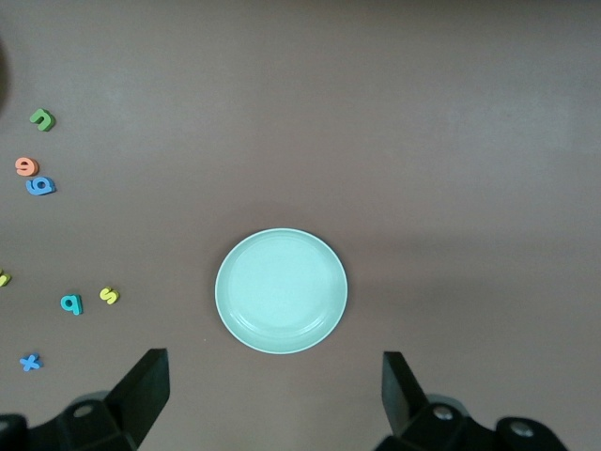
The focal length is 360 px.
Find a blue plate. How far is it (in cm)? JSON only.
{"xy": [280, 287], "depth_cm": 56.4}
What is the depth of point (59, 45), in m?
0.489
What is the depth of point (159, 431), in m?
0.604
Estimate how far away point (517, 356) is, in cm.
61.2
